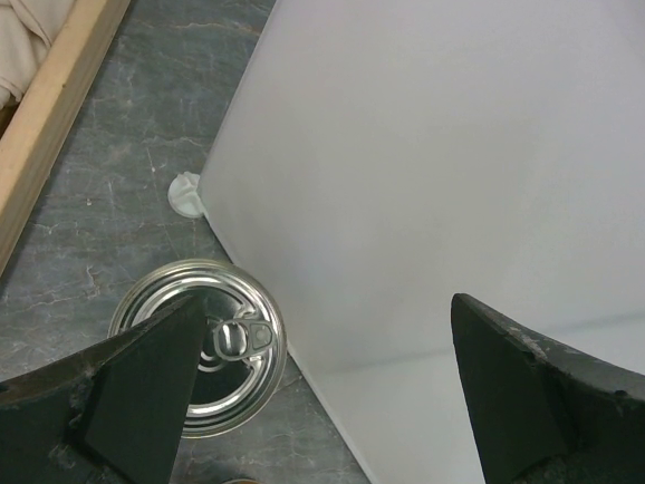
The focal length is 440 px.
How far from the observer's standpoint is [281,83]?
0.654 feet

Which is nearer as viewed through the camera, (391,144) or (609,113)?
(609,113)

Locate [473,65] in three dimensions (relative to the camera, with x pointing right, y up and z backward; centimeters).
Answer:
(4.5, 5.3, -13.0)

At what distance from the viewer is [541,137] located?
0.406 feet

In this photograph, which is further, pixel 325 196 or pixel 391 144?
pixel 325 196

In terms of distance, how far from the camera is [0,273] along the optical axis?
0.883ft

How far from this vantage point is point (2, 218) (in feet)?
0.809

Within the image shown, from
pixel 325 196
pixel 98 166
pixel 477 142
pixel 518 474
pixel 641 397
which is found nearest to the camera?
pixel 641 397

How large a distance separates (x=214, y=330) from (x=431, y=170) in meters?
0.131

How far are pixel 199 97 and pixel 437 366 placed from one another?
0.299 metres

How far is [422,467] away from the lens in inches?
10.23

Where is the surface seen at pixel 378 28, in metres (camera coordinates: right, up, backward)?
(0.019, 0.073, -0.148)

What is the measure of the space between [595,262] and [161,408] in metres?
0.130

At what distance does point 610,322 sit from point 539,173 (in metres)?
0.052

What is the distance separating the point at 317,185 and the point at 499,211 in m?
0.094

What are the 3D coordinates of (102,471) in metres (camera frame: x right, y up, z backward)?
(-0.043, -0.045, -0.084)

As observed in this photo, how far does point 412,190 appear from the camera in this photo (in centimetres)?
16.9

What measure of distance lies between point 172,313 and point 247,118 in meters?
0.139

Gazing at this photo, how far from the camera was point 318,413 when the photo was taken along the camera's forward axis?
1.103ft

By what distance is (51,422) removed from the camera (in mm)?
70

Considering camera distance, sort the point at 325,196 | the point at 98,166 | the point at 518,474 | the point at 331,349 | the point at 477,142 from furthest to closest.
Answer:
the point at 98,166, the point at 331,349, the point at 325,196, the point at 477,142, the point at 518,474

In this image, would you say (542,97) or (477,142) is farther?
(477,142)

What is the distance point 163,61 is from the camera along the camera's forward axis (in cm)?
37.3
